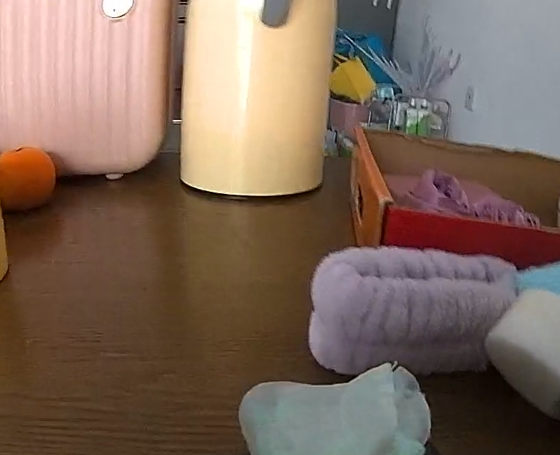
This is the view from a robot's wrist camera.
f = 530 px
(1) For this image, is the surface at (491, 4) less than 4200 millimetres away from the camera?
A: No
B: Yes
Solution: B
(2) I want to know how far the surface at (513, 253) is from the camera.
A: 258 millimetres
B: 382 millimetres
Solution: A
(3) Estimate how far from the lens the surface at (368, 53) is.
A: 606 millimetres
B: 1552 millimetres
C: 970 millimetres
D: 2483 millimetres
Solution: D
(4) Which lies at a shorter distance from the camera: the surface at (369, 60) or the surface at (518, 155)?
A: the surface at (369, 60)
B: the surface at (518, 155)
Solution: B
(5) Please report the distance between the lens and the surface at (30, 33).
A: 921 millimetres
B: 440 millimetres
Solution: B
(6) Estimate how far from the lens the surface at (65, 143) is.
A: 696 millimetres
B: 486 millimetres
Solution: B
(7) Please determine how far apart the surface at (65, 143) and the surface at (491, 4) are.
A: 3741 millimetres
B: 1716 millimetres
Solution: B
